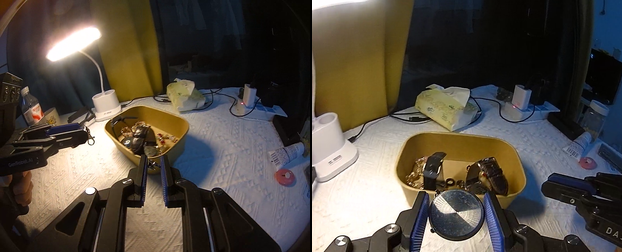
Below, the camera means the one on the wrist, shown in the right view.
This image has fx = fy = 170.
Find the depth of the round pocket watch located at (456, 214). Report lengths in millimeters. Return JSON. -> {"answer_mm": 105}
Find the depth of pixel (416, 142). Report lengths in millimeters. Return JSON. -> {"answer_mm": 259}
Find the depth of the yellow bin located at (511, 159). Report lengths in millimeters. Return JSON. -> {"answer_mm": 254}
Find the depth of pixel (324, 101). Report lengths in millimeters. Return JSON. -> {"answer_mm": 264}
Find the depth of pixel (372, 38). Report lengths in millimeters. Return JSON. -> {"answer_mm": 266}
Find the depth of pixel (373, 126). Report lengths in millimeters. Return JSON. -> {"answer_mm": 362}
